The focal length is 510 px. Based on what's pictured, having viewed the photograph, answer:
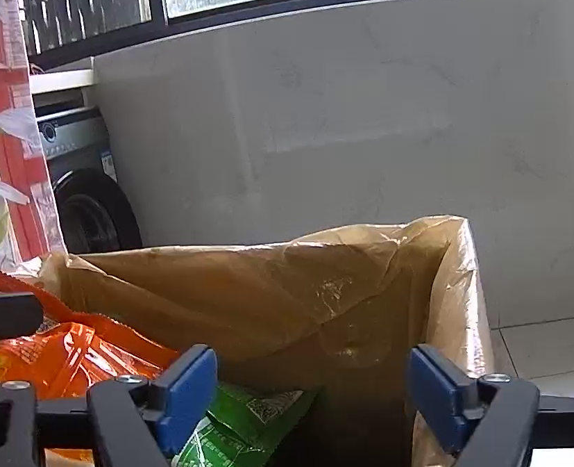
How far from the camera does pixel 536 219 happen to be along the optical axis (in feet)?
4.514

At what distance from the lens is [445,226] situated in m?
0.271

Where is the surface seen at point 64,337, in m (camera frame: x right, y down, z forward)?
(-0.126, 0.059, 0.272)

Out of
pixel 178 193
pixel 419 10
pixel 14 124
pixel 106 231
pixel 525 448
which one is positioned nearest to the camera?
pixel 525 448

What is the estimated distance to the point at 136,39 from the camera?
150.9 centimetres

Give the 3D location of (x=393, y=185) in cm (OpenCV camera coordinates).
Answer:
(29.5, -13.2, 142.0)

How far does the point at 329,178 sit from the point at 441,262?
119.3 cm

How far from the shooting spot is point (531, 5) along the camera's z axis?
119.2 cm

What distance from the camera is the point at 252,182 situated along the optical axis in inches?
58.59

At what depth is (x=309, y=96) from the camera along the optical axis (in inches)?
54.38

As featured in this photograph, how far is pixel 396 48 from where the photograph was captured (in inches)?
51.17

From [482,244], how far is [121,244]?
3.386 ft

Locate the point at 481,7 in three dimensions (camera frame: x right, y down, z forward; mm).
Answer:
(514, -604, 1223)

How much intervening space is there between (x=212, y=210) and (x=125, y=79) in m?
0.478

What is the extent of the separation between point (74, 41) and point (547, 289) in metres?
1.732

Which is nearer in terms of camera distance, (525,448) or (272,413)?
(525,448)

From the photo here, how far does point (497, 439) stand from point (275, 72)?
1.391 m

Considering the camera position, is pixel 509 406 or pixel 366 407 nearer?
pixel 509 406

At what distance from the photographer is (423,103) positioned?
4.372 ft

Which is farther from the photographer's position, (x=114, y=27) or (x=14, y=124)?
(x=114, y=27)

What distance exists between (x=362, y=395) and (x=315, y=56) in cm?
118.9

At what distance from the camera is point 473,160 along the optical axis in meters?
1.358

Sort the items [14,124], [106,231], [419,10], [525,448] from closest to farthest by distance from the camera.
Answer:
[525,448]
[14,124]
[419,10]
[106,231]
